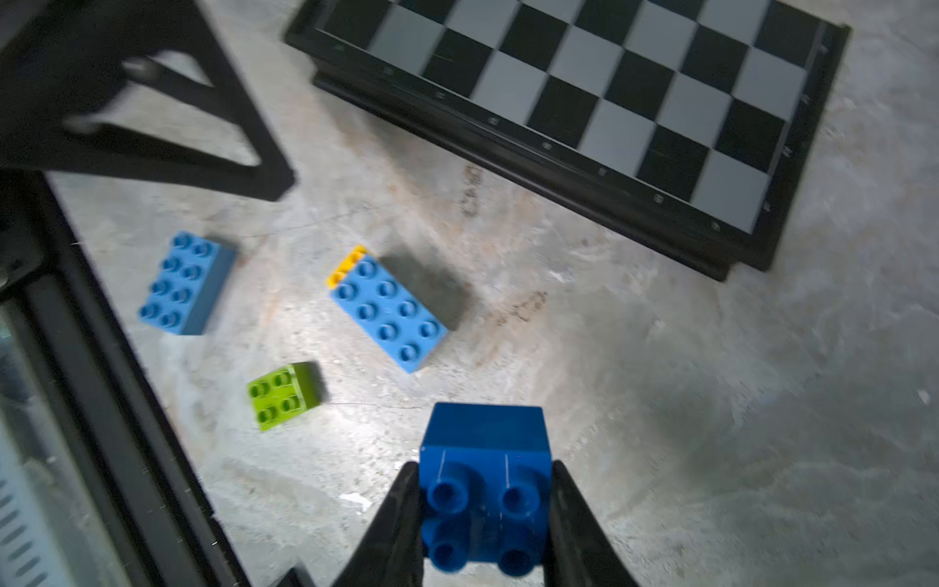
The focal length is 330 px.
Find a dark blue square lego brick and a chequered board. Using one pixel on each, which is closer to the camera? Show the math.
Dark blue square lego brick: pixel (484, 475), depth ≈ 7.4 cm
Chequered board: pixel (663, 86), depth ≈ 22.1 cm
Comparison: 7.4 < 22.1
Closer: dark blue square lego brick
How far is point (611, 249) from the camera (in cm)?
24.4
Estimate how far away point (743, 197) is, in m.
0.21
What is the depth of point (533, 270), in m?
0.24
